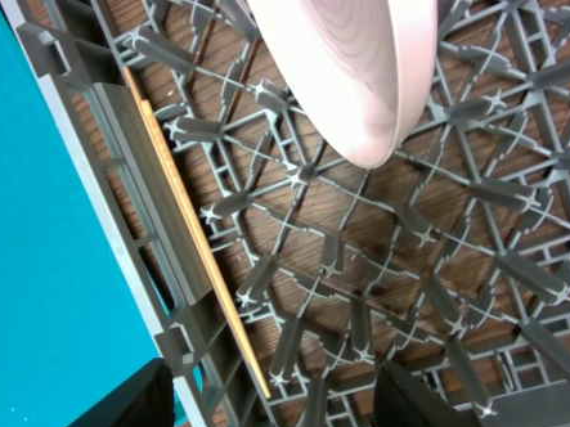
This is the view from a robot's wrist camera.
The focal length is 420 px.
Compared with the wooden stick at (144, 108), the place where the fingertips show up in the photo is lower.
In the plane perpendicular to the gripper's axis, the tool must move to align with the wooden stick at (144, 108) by 9.1 centimeters to the left and 2.7 centimeters up.
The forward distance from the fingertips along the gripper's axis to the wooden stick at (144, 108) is 23.1 centimeters.
